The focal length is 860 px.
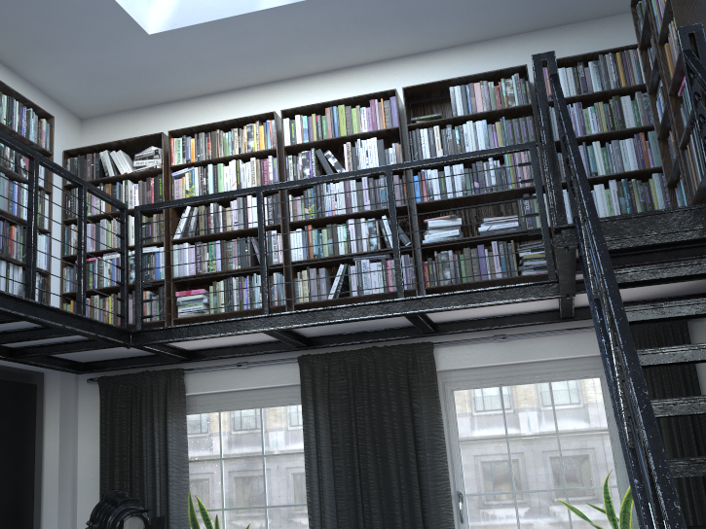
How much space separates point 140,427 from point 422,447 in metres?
2.01

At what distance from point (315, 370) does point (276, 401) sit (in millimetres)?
463

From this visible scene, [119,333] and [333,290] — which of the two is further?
[333,290]

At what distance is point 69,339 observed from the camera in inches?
214

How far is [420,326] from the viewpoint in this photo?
5525mm

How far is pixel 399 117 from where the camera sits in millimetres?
6024

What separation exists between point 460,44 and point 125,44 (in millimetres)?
2405

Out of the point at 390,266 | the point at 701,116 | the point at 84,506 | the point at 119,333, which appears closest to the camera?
the point at 701,116

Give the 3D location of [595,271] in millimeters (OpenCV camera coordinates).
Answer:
(836, 23, 3051)

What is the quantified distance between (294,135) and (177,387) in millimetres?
1992

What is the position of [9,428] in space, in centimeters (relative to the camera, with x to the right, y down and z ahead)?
(-232, 111, 574)

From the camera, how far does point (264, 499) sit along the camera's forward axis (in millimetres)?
6059

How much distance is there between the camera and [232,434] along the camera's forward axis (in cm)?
623

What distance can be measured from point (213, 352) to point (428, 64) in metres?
2.63

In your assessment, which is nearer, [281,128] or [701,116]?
[701,116]

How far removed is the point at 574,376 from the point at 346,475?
162 centimetres

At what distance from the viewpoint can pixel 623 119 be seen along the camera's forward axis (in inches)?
222

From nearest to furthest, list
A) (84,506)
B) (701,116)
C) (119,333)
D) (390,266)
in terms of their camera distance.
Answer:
(701,116) < (119,333) < (390,266) < (84,506)

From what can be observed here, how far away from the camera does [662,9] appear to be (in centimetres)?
430

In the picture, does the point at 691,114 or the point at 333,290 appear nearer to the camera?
the point at 691,114

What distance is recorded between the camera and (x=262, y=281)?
17.3 ft

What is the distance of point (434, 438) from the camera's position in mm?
5653

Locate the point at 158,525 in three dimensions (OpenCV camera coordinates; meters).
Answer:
(-1.20, 1.60, 5.32)
